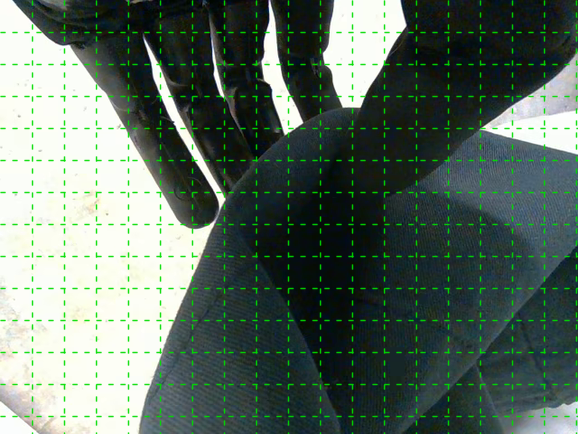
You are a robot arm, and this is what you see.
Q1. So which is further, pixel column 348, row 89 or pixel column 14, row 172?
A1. pixel column 348, row 89

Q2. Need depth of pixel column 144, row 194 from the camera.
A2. 66.1 cm

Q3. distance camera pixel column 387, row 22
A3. 81.9 cm

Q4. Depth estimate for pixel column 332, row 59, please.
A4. 77.7 cm

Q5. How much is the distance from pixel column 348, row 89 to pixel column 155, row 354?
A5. 69.2 cm

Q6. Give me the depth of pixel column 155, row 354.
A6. 68.8 cm

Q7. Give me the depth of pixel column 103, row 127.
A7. 62.7 cm

